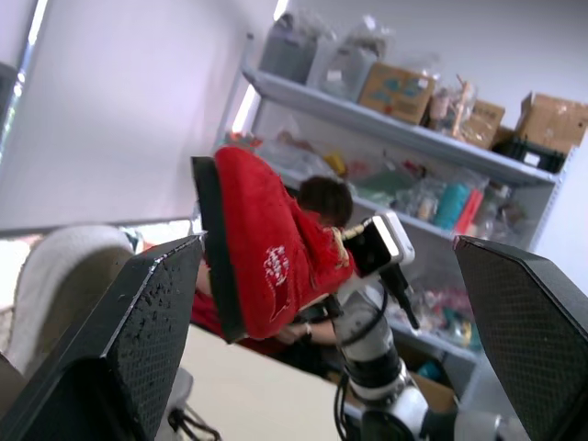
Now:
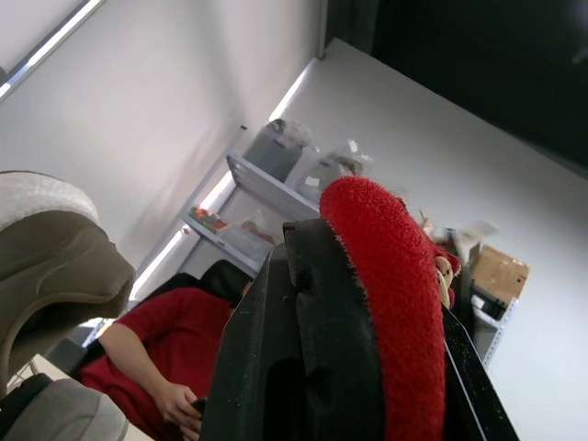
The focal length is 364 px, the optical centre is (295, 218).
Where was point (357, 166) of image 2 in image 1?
[380, 45]
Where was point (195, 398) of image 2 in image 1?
hidden
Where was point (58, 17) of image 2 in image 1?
out of view
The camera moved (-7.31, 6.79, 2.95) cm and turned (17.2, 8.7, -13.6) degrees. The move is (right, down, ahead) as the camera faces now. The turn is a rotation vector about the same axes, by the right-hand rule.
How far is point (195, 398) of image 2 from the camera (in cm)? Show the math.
In image 1: hidden, so can't triangulate
Estimated depth ≈ 87.9 cm
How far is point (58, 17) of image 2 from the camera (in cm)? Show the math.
In image 1: out of view, so can't triangulate
Estimated depth ≈ 92.1 cm
